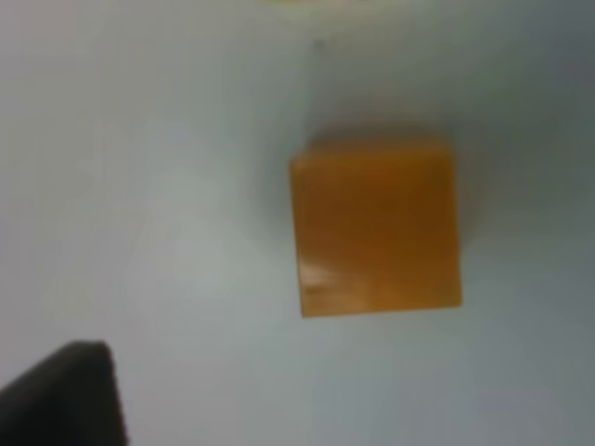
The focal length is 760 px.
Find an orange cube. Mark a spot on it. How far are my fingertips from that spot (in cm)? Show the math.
Where the fingertips would meet: pixel (413, 368), depth ≈ 12.0 cm
Orange cube: pixel (374, 203), depth ≈ 18.5 cm
Forward = object depth − fingertip depth = 18.5 − 12.0 = 6.5 cm
Right of the fingertips ≈ -0.8 cm
Down from the fingertips ≈ -2.4 cm
Straight-line distance = √(forward² + right² + down²) = √(6.5² + (-0.8)² + (-2.4)²) = 7.0 cm
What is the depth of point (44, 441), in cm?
9.7
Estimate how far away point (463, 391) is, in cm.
22.7
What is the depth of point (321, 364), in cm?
22.6
